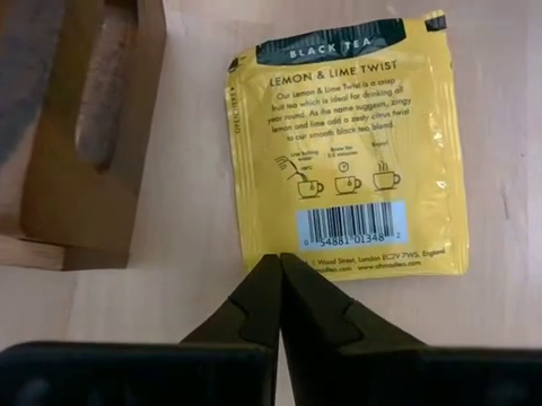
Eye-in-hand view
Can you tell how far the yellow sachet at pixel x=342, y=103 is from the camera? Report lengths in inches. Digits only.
4.0
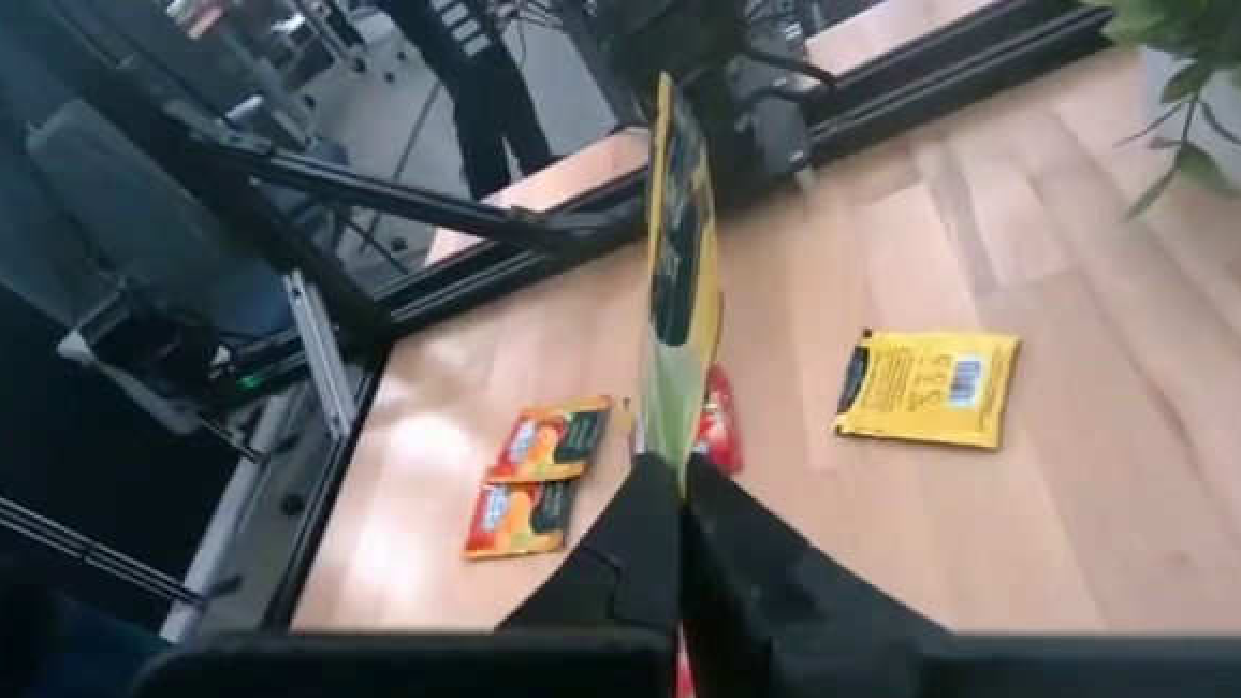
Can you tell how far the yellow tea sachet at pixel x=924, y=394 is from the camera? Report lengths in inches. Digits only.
13.1
